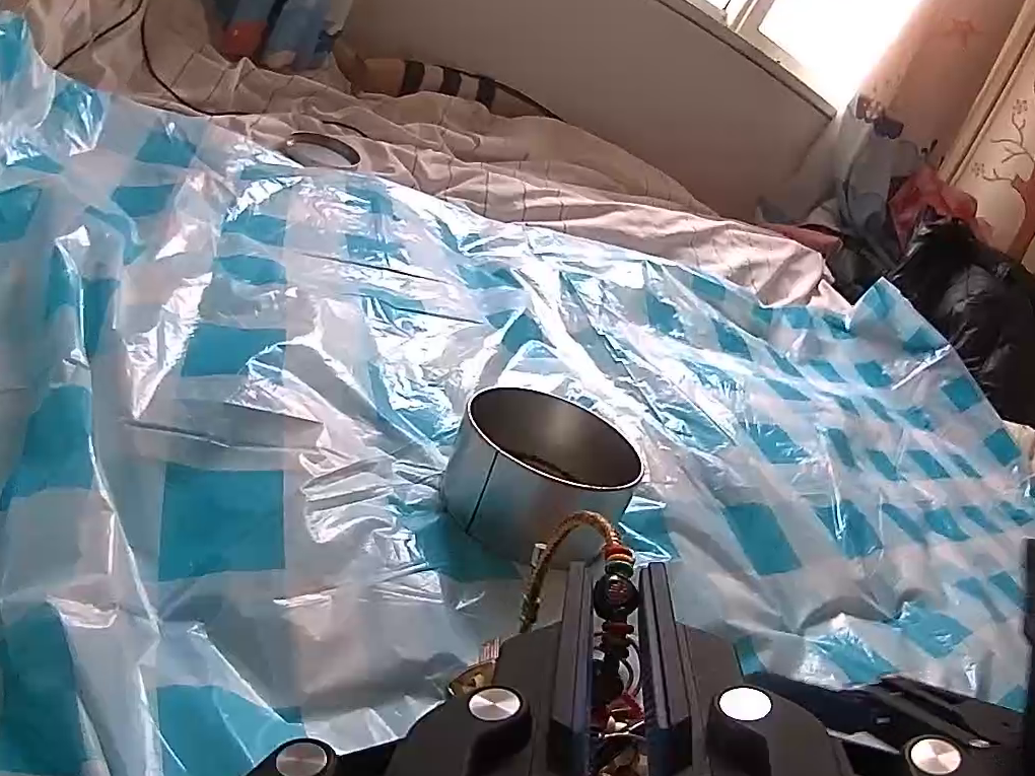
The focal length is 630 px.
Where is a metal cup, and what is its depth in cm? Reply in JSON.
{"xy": [523, 430], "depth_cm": 36.1}
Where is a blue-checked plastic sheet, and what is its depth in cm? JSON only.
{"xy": [140, 384], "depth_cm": 23.3}
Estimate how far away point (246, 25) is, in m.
0.63
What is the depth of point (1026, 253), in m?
1.46
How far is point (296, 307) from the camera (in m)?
0.35
